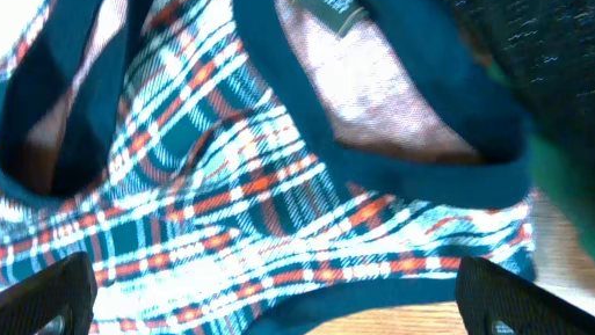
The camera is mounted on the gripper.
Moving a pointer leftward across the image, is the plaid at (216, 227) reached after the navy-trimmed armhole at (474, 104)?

Yes

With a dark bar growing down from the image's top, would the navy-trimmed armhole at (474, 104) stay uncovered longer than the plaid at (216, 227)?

No

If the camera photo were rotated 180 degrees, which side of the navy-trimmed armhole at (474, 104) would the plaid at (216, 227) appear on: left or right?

Right

